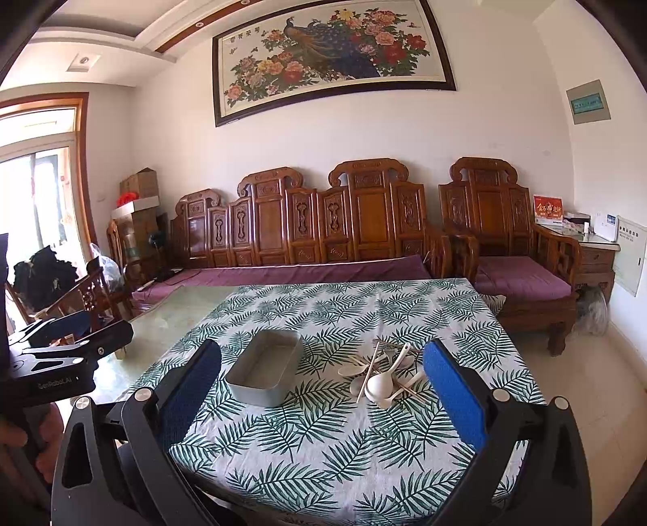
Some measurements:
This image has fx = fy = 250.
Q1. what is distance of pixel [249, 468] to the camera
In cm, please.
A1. 30.1 cm

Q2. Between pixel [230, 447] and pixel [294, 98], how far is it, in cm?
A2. 189.7 cm

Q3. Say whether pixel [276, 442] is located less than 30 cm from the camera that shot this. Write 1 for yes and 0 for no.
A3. 0

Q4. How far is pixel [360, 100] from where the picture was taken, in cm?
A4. 137.1 cm

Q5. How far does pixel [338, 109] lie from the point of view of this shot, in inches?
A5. 56.3 in

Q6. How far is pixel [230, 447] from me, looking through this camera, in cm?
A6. 34.2 cm

